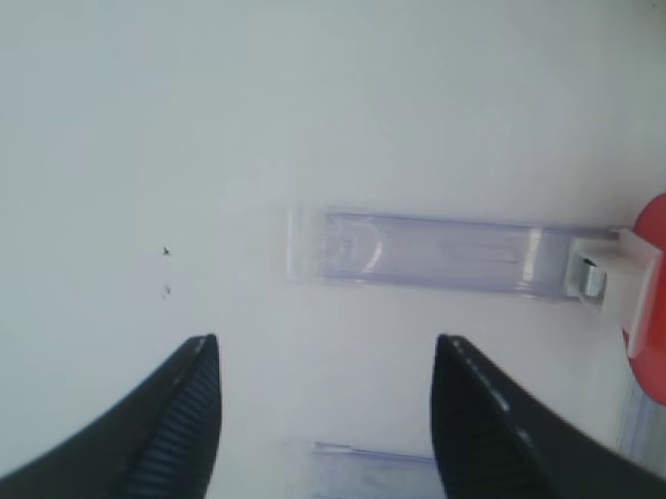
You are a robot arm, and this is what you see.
<question>I'd like the distance from the camera to the point at <234, 478>.</question>
<answer>~314 millimeters</answer>
<question>I'd like the distance from the camera to the point at <610, 453>.</question>
<answer>~77 millimeters</answer>
<question>I'd like the distance from the camera to the point at <268, 473>.</question>
<answer>~310 millimeters</answer>
<question>I'd like the distance from the camera to the point at <556, 8>.</question>
<answer>~229 millimeters</answer>
